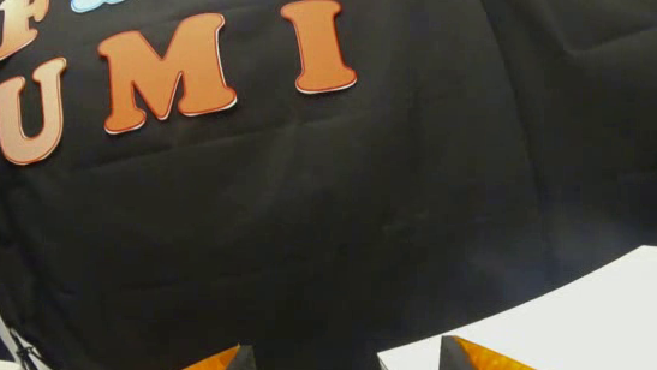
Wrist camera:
**What's farther from the viewpoint: the spot at (x=207, y=37) or the white cabinet at (x=646, y=318)?**
the spot at (x=207, y=37)

**Find the distance between the spot at (x=102, y=218) and the camera.**
108.5cm

**Need depth of the spot at (x=293, y=326) from the camera.**
115.7cm

**Kindly provide the distance between the spot at (x=207, y=37) and the spot at (x=347, y=221).**
79.6cm

**Depth estimate for the spot at (x=475, y=89), please.**
119.4cm

